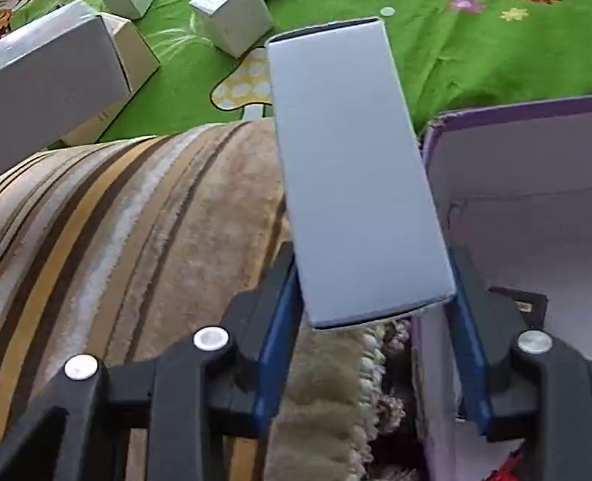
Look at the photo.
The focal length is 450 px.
Pick the nearer of the point at <208, 120> and the point at <307, 415>.
Answer: the point at <307, 415>
Between the point at <207, 10> and the long pale-blue cardboard box located at <351, 173>, which is at greater depth?
Answer: the point at <207, 10>
Depth of the point at <416, 297> from the viewer (m)?
Answer: 0.103m
